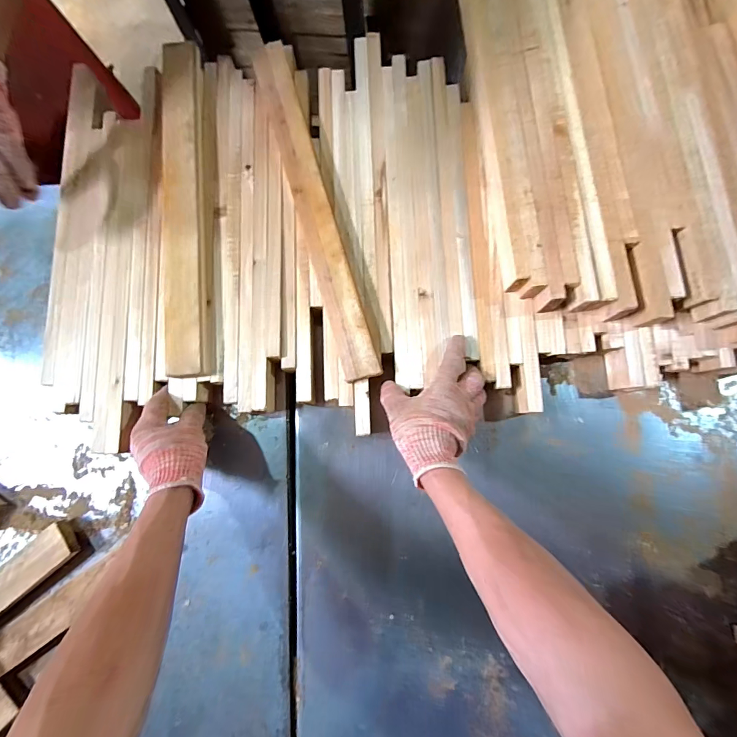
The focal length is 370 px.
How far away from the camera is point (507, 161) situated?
0.481 meters

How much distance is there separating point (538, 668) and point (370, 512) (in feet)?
0.880

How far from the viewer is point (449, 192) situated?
0.529 metres

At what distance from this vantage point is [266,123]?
1.819 ft

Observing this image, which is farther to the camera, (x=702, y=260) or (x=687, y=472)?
(x=687, y=472)

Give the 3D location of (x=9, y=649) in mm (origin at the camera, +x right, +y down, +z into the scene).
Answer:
(-456, 357, 475)

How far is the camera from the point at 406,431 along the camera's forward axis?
435 millimetres

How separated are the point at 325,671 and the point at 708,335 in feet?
2.160

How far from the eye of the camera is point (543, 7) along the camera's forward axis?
1.682 ft

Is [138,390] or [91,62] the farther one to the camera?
[91,62]

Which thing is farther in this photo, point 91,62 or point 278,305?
point 91,62

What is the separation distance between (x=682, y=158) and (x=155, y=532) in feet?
2.454

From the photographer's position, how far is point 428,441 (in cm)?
42.3

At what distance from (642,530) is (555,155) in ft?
1.645

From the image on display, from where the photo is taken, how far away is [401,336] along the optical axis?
0.503 meters

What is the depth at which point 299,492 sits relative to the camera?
20.50 inches

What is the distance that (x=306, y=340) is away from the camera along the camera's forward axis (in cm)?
50.7

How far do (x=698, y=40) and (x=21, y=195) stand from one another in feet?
2.973

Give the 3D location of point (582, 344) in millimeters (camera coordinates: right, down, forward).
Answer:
(281, -32, 490)

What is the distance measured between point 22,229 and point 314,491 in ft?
2.077

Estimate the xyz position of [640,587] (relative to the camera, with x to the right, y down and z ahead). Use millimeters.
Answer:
(347, 279, 477)

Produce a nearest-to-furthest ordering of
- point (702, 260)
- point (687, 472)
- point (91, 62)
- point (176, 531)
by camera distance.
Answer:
point (176, 531) → point (702, 260) → point (687, 472) → point (91, 62)

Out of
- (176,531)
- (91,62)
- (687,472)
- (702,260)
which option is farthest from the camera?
(91,62)
